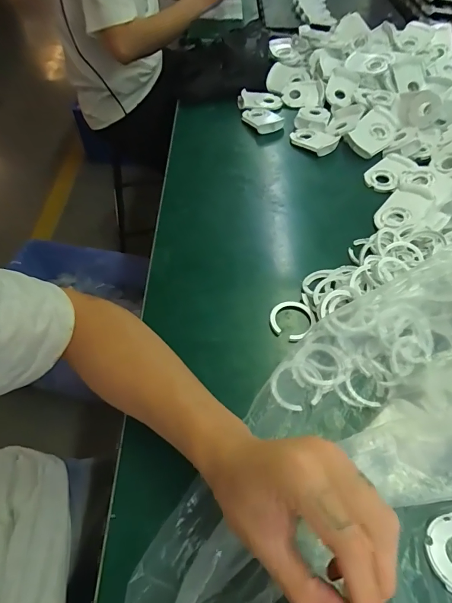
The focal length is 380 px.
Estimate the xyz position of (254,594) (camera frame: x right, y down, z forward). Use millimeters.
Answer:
(20, 204, 263)

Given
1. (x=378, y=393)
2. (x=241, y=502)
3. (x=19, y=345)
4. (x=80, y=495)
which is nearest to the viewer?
(x=241, y=502)

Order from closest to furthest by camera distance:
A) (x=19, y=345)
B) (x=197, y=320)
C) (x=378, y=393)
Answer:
(x=19, y=345)
(x=378, y=393)
(x=197, y=320)

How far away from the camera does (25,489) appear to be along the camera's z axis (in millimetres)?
450

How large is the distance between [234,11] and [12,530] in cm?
136.0

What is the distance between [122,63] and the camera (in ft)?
3.434

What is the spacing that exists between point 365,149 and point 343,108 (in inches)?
4.78

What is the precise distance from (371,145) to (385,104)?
0.354 feet

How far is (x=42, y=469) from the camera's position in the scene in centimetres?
47.3

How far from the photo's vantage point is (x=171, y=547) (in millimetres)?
291

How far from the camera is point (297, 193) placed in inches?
22.88

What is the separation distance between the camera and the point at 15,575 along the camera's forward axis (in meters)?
0.386

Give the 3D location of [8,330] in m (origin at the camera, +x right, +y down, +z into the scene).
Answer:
(-0.172, 0.023, 0.300)

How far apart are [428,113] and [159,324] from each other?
0.591 metres

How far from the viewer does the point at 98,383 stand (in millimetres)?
337

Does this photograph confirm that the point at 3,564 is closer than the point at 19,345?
No

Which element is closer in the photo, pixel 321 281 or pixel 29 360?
pixel 29 360

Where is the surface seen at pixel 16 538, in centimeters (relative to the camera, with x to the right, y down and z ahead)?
(-22.7, 25.8, 41.1)

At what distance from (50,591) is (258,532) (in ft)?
1.022

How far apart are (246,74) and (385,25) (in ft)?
1.079

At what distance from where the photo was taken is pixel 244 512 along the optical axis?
8.77 inches

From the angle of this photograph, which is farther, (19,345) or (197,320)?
(197,320)

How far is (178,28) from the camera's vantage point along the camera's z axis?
914 millimetres
